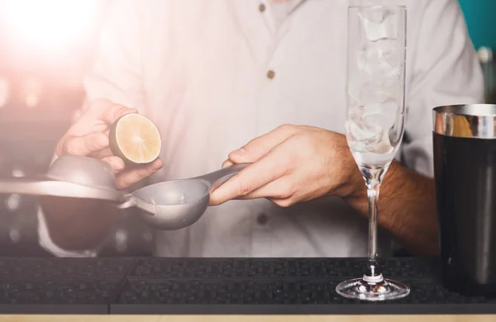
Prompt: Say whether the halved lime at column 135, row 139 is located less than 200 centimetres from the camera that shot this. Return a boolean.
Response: True

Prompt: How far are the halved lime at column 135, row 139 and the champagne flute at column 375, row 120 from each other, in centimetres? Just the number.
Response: 23.5

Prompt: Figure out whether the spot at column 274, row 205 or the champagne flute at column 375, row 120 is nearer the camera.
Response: champagne flute at column 375, row 120

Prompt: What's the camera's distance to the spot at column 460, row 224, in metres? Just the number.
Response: 0.815

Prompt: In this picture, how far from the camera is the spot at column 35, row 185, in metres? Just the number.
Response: 0.946

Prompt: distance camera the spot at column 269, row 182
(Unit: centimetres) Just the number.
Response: 92.6

